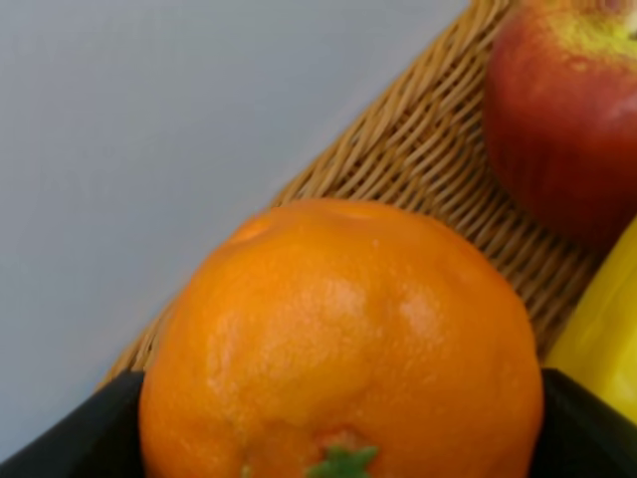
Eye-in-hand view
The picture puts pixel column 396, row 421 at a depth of 7.8 cm.
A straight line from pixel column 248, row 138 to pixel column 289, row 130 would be 1.3 cm long.
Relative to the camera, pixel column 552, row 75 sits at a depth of 15.4 cm.
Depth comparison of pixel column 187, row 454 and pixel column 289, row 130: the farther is pixel column 289, row 130.
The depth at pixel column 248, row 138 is 18.5 cm.
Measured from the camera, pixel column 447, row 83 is 19.7 cm away.
